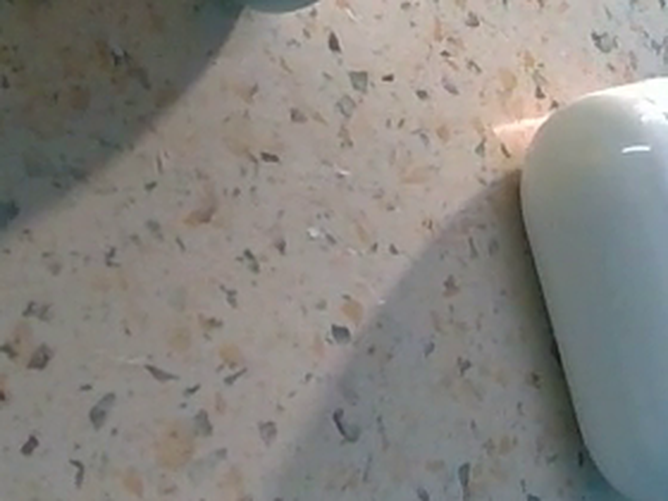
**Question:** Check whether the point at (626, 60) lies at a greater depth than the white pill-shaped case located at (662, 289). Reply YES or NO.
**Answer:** YES

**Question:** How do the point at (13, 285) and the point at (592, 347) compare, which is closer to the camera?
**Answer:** the point at (13, 285)

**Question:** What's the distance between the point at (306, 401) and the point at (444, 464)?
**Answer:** 24 millimetres

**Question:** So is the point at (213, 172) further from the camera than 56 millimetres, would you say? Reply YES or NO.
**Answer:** YES

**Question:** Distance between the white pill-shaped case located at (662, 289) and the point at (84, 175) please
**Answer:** 75 millimetres

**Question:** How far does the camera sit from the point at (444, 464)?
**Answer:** 118 millimetres

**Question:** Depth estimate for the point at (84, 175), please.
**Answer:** 89 millimetres

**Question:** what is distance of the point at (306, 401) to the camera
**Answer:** 104 millimetres

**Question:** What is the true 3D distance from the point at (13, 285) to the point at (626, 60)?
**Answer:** 117 millimetres

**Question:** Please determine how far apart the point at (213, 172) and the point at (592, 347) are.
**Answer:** 58 millimetres

